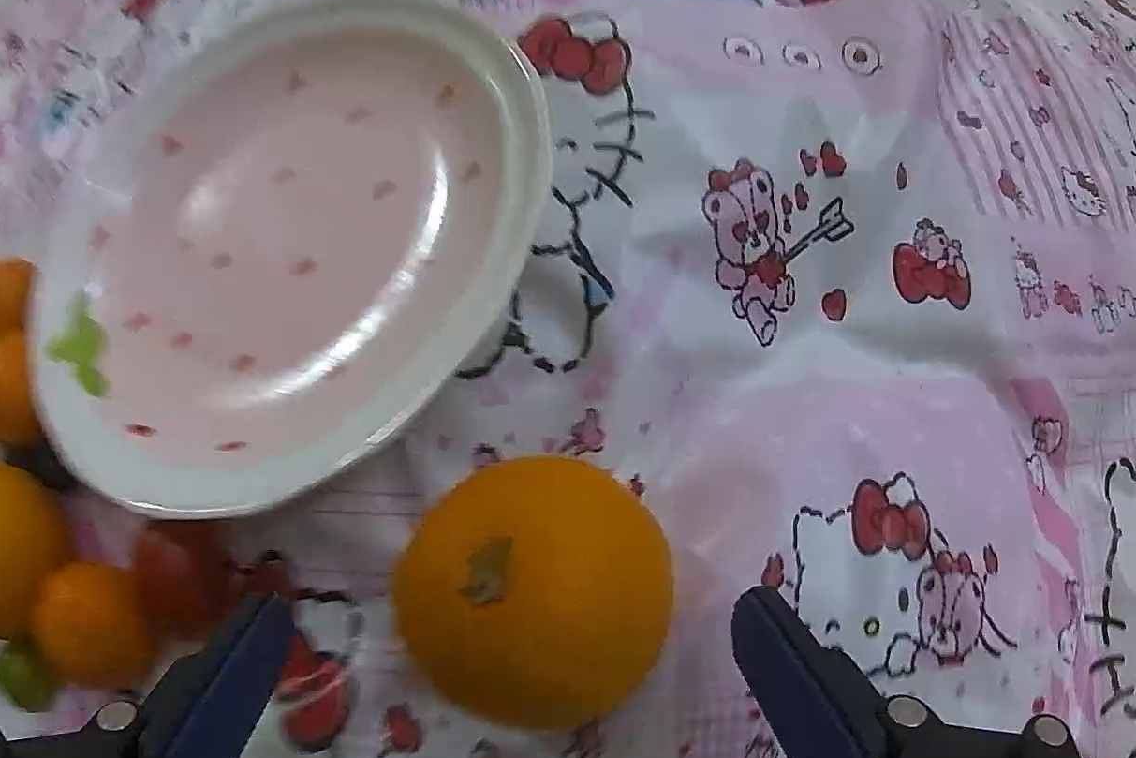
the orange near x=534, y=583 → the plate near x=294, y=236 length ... 14.4cm
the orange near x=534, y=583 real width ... 5.6cm
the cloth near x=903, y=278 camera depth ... 14.2cm
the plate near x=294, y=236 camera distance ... 17.9cm
